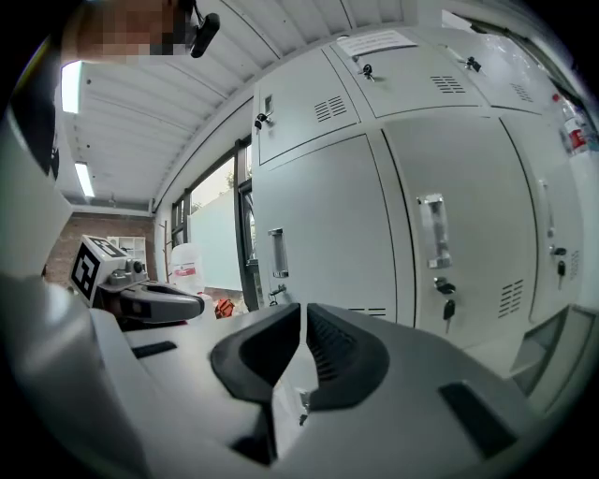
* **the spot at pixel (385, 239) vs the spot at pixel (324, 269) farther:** spot at pixel (324, 269)
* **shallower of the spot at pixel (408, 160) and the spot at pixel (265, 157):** spot at pixel (408, 160)
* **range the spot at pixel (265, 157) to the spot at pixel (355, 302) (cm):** 39.3
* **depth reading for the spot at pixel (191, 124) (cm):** 134.5
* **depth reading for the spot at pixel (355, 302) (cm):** 23.1
